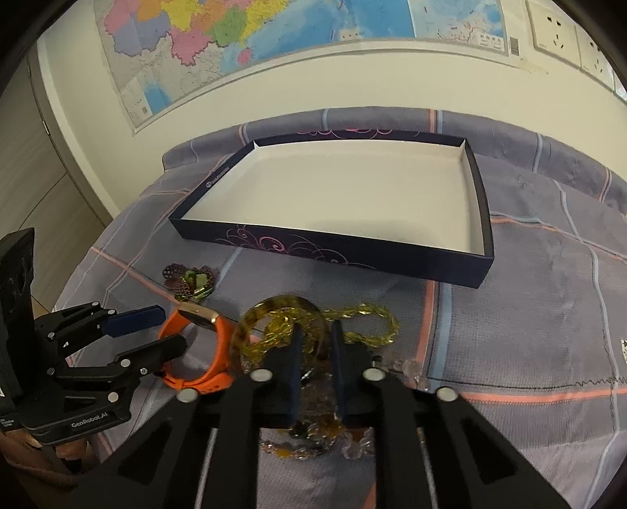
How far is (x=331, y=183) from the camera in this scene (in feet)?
0.79

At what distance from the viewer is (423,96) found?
0.25 m

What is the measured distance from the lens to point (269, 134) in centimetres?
37.2

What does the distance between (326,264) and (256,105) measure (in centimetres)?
37.0

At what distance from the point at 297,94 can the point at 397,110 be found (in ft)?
0.55

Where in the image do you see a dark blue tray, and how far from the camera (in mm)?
(333,251), 163 mm

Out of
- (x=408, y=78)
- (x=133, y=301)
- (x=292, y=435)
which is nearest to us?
(x=292, y=435)

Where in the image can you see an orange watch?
[220, 341]

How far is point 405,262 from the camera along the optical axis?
143mm

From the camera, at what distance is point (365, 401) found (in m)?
0.07

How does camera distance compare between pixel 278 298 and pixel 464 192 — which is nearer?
pixel 278 298

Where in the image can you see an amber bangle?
(274, 309)

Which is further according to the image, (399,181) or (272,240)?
(399,181)

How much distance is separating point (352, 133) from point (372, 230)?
6.28 inches

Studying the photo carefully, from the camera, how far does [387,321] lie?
0.14m

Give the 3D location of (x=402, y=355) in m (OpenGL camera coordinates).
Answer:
(0.049, -0.047, -0.121)

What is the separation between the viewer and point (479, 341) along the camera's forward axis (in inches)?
4.41

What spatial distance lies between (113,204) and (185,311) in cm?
145.0

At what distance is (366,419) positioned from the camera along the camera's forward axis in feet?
0.21

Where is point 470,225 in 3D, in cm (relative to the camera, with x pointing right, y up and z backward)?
(12.7, 3.7, -16.5)
